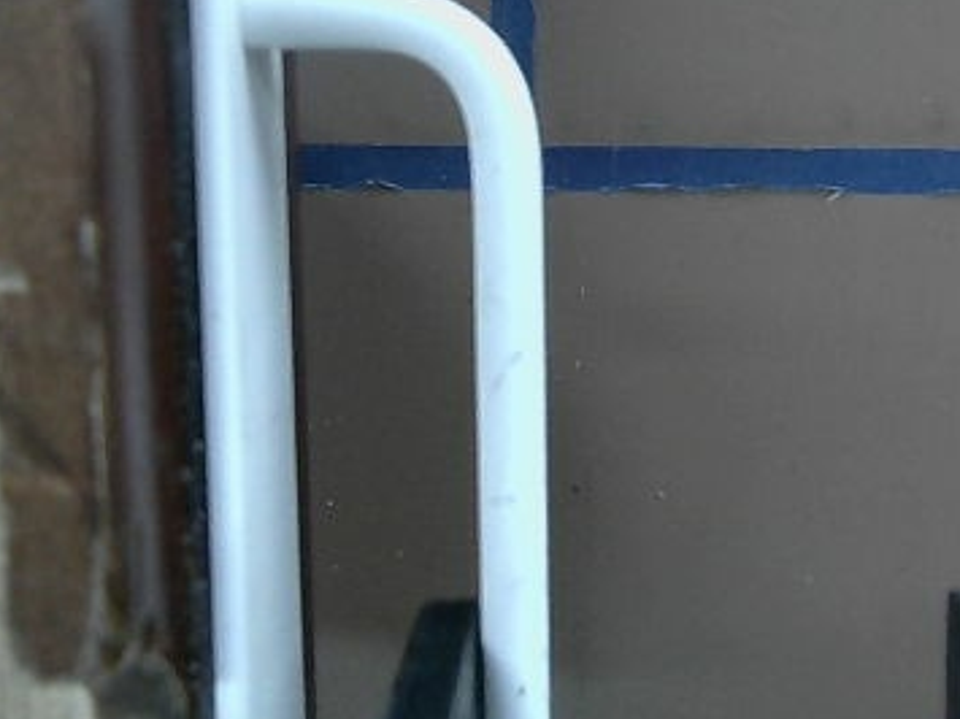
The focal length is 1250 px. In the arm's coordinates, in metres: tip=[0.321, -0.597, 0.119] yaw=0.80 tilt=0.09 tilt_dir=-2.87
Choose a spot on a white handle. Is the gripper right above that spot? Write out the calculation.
White handle: at (255, 12)
Where the gripper would land: (722, 440)
Error right in the picture ≈ -0.050 m
Error up in the picture ≈ 0.082 m
Picture right, in the arm's axes = (cos(yaw), sin(yaw)) = (cos(0.80), sin(0.80)) = (0.697, 0.717)
Picture up, in the arm's axes = (-sin(yaw), cos(yaw)) = (-0.717, 0.697)
Move = error right * picture right + error up * picture up = -0.050 * (0.697, 0.717) + 0.082 * (-0.717, 0.697) = (-0.094, 0.021) m
Goal = tip + move = (0.321, -0.597) + (-0.094, 0.021) = (0.227, -0.576) m
Distance to move = sqrt((-0.094)^2 + 0.021^2) = 0.096 m
Lined up (within 0.02 m)? 0.096 >= 0.02, so no
